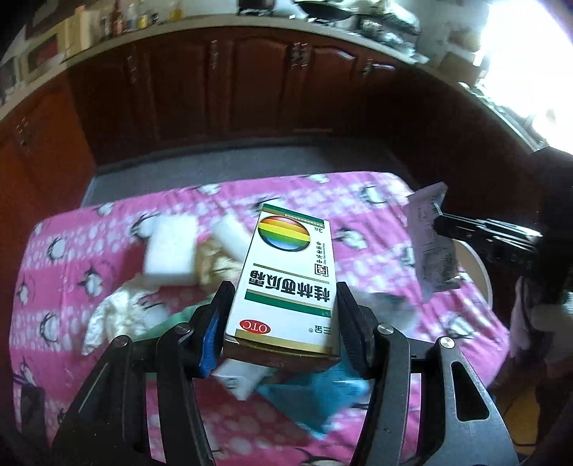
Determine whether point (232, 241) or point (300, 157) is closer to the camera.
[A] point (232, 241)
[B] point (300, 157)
[A]
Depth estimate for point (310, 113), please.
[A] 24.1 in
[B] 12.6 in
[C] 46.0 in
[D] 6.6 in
[C]
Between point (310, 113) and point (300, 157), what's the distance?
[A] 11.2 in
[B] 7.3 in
[A]
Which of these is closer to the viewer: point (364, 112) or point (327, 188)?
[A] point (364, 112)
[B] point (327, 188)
[B]
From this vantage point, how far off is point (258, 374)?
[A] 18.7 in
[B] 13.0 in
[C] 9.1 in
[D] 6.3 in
[D]
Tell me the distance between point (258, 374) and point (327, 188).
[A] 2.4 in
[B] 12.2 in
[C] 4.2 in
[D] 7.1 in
[B]
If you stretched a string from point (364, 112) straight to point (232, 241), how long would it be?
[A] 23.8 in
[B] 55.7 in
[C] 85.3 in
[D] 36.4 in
[B]
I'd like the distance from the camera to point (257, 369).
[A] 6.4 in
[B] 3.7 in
[A]
